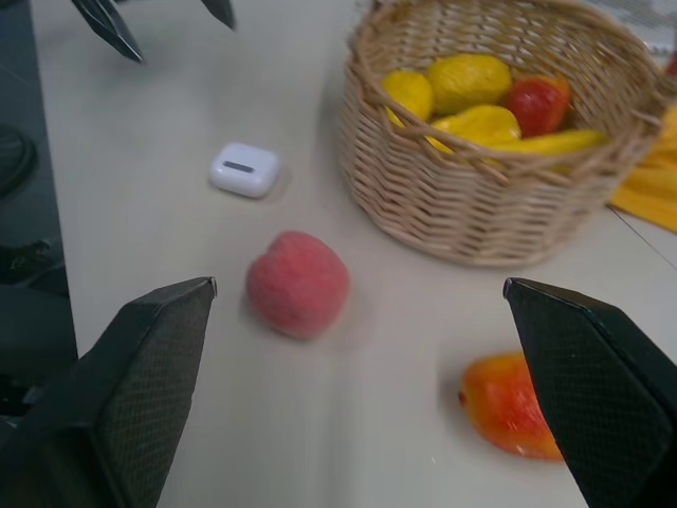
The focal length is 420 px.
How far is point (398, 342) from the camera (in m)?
0.26
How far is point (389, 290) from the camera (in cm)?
27.8
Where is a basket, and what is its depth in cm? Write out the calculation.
Pixel: (476, 201)
Endpoints: (342, 133), (656, 133)
Size in the image = 656 - 342 = 314 px
Actual size ≈ 17.9 cm
Depth = focal length * actual size / size in the image = 420 * 17.9 / 314 = 23.9 cm
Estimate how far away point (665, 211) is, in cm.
30.6
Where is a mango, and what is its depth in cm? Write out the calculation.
Pixel: (515, 406)
Endpoints: (484, 357), (520, 455)
Size in the image = sqrt((520 - 484)^2 + (455 - 357)^2) = 104 px
Actual size ≈ 4.8 cm
Depth = focal length * actual size / size in the image = 420 * 4.8 / 104 = 19.4 cm
